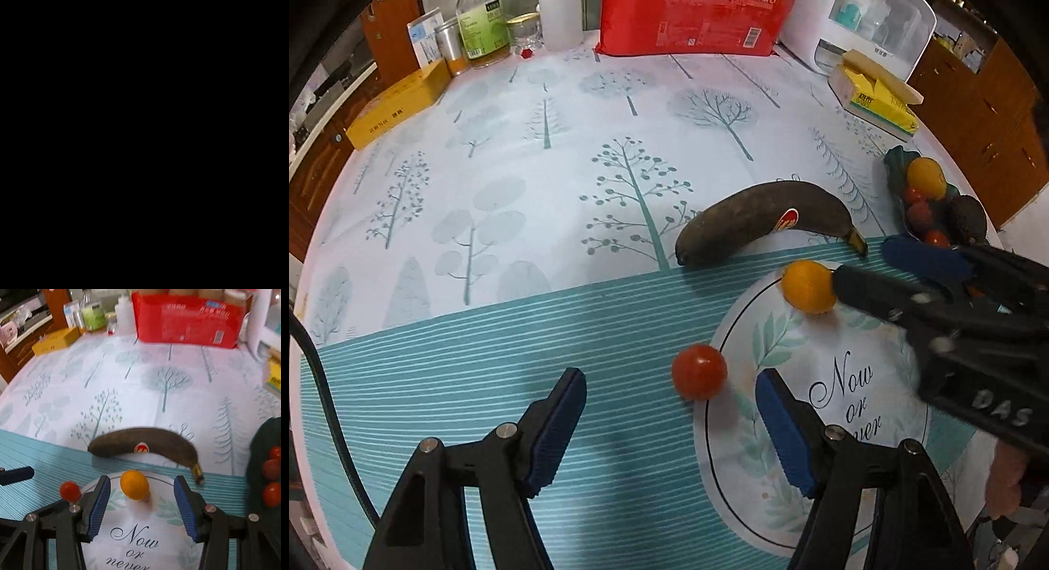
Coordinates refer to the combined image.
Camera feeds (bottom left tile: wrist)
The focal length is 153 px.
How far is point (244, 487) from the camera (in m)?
0.166
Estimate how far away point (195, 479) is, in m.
0.176
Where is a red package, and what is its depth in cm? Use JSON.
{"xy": [188, 319], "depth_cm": 26.4}
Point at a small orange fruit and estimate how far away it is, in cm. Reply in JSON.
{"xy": [135, 484], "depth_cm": 15.9}
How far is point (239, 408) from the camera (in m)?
0.226
